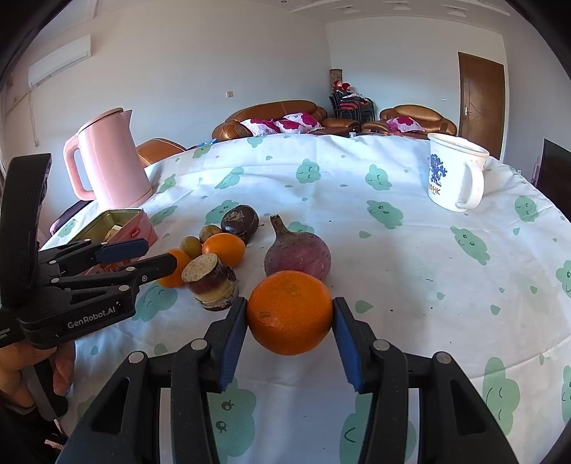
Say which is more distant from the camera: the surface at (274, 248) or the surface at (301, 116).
the surface at (301, 116)
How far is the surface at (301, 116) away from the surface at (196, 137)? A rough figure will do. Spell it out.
fifty-seven inches
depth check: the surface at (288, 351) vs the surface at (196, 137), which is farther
the surface at (196, 137)
